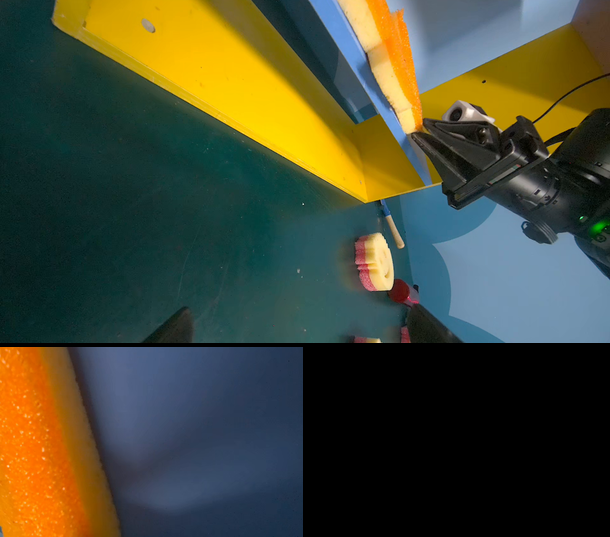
The distance from the surface at [213, 463] to the end orange sponge @ [33, 451] is seven centimetres.
The range from the camera to the surface at [160, 528] is nine centimetres.
The real-world distance between the surface at [103, 355] and the surface at [74, 450] is approximately four centimetres.
The range from the camera to the end orange sponge @ [33, 451] is nine centimetres.
The surface at [213, 463] lies at roughly seven centimetres from the camera.
The distance from the camera to the surface at [103, 355] is nine centimetres.
The distance between the lens and the surface at [39, 388] is eight centimetres.
The estimated depth of the surface at [86, 453] from the camera is ten centimetres.
